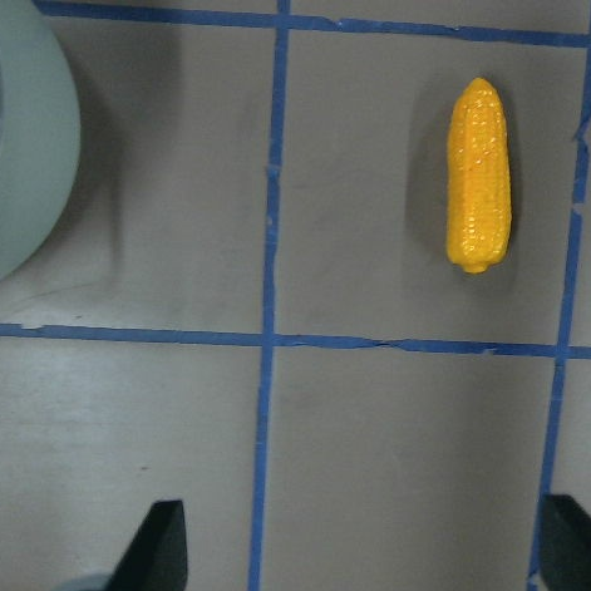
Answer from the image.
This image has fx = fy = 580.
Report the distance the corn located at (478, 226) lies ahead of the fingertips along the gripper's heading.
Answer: Depth-wise, along the approach, the corn located at (478, 226) lies in front of the fingers by 25.4cm.
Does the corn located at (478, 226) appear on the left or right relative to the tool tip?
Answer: Relative to the gripper, the corn located at (478, 226) is on the right.
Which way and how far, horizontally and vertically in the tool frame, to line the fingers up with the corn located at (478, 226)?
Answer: In the end effector's frame, pointing the fingers straight at the corn located at (478, 226) calls for a shift of 10.1cm right and 8.7cm up.
